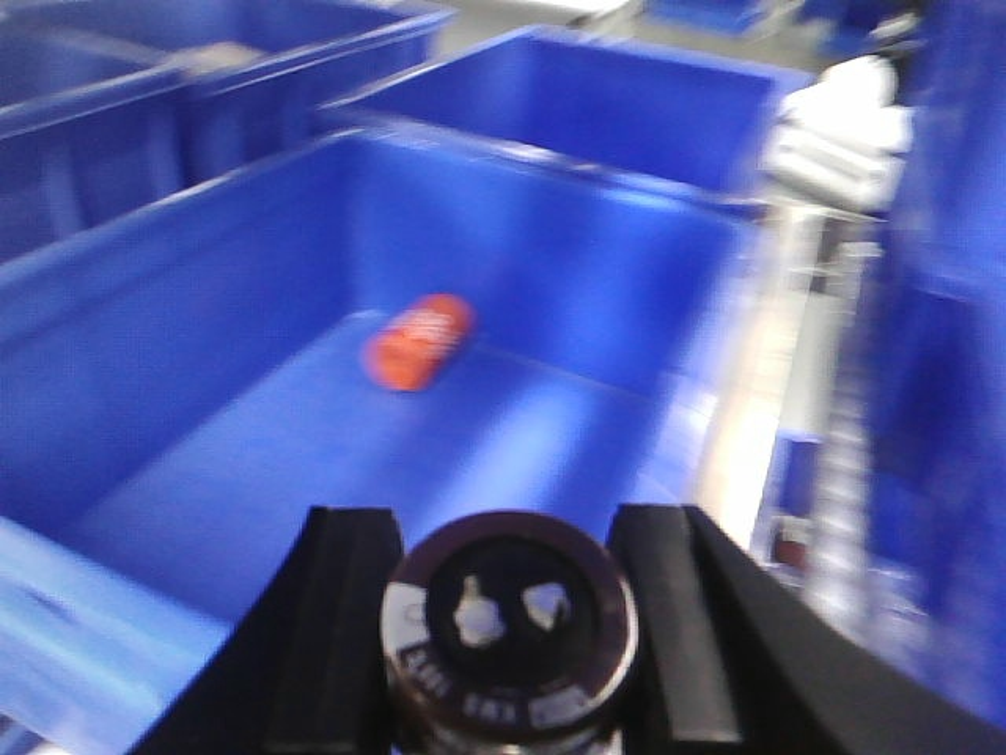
The distance from the camera to the small dark cylindrical capacitor at pixel (511,622) is 0.086 metres.
Comparing the open blue plastic bin at pixel (206,301) with the stubby orange-red cylinder at pixel (420,340), the nearer to the camera is the open blue plastic bin.
A string stretched from the open blue plastic bin at pixel (206,301) to the small dark cylindrical capacitor at pixel (511,622) would measure 0.429 metres.
The stubby orange-red cylinder at pixel (420,340) measures 0.047 metres across.
